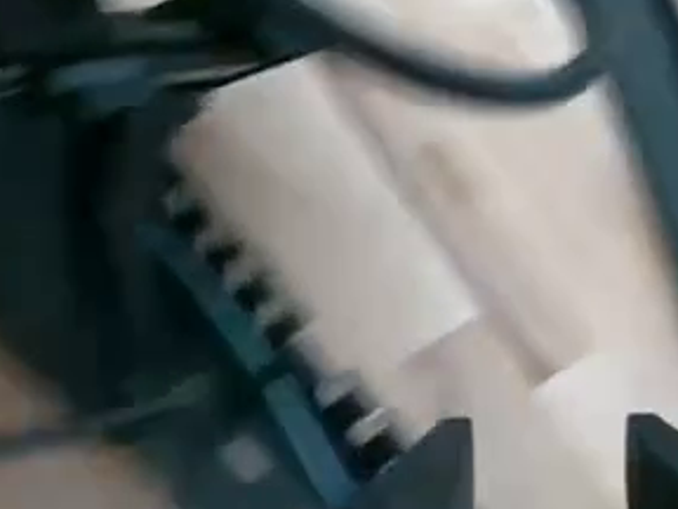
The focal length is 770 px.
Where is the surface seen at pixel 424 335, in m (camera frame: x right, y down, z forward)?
(0.029, 0.027, 0.253)

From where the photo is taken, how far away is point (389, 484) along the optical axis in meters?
0.08

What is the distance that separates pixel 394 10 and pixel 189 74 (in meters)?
0.16

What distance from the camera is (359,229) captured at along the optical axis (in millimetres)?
266

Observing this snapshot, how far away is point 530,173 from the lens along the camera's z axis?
0.961ft

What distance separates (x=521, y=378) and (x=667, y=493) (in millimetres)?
176

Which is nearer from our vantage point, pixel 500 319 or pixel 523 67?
pixel 500 319

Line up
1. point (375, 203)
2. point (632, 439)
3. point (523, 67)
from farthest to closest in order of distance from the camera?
point (523, 67)
point (375, 203)
point (632, 439)

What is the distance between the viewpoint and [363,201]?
0.27 m

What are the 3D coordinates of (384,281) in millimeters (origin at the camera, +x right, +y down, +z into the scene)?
(16, 9, 259)

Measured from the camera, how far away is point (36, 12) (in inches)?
6.35

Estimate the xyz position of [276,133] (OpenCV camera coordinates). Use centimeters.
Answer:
(-2.0, -4.2, 27.8)

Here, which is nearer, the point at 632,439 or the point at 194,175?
the point at 632,439

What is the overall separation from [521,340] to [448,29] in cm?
13.7

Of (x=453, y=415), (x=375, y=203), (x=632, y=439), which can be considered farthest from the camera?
(x=375, y=203)

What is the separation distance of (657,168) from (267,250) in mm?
165

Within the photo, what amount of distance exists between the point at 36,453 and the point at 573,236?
0.627 feet

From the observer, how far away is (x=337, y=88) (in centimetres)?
29.2

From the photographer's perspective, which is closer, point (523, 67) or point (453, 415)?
point (453, 415)

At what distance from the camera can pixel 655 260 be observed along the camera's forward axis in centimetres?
28.6

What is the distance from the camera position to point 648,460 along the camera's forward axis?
84 mm

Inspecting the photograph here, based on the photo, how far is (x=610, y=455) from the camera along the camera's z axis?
0.24 metres
